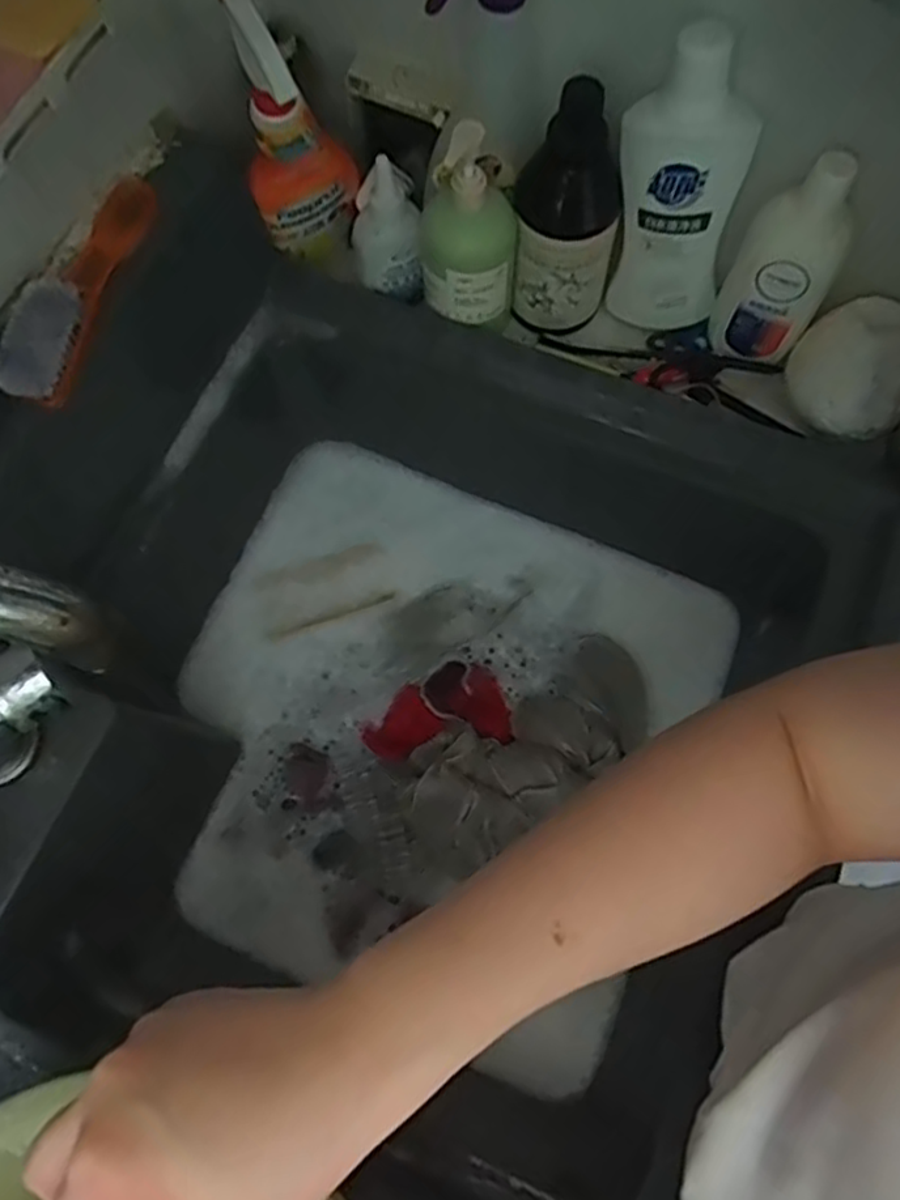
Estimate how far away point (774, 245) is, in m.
0.597
